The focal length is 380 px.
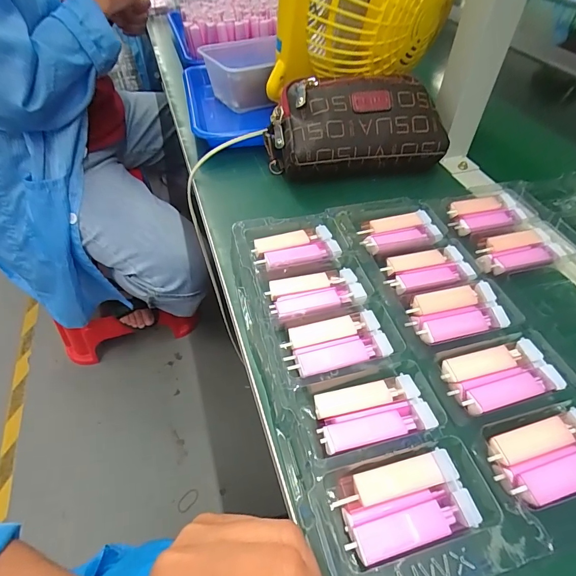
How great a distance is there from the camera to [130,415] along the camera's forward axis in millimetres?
1065

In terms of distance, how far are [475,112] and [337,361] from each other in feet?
1.166

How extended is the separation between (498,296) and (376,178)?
0.687 feet

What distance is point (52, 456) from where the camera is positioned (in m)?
1.003

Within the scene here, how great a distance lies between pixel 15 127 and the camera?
64.2 cm

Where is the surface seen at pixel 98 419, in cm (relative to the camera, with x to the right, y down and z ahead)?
(-52.6, 36.5, 106.2)

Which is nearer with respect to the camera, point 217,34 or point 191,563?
point 191,563

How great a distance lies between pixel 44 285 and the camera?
853 millimetres

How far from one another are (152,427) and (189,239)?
609 mm

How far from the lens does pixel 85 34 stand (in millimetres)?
615

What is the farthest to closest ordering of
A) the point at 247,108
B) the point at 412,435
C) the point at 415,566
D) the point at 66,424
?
1. the point at 66,424
2. the point at 247,108
3. the point at 412,435
4. the point at 415,566

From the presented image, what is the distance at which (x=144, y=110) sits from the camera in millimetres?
962

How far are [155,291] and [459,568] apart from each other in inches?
25.74

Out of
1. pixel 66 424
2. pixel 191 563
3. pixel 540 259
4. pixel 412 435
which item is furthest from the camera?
pixel 66 424

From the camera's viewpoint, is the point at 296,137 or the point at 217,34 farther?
the point at 217,34

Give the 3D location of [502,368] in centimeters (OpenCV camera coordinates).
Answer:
(14.8, 5.6, 26.5)

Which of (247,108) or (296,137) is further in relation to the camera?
(247,108)

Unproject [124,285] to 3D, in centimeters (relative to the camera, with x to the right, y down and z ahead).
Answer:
(-32.9, -0.6, 76.9)

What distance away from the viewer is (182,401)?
1.068m

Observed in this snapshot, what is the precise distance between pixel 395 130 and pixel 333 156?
7.5cm

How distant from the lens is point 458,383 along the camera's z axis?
0.846 feet

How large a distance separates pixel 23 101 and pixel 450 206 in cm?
61.8

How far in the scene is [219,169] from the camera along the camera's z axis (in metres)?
0.466
